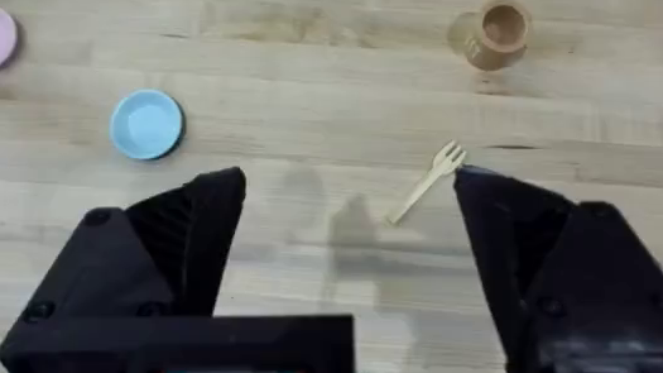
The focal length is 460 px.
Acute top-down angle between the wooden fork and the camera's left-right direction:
44°
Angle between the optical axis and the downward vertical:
5°
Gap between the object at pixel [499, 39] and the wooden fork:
8.4 cm
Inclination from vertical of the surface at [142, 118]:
89°
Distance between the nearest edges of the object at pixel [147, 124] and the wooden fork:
24.4 cm
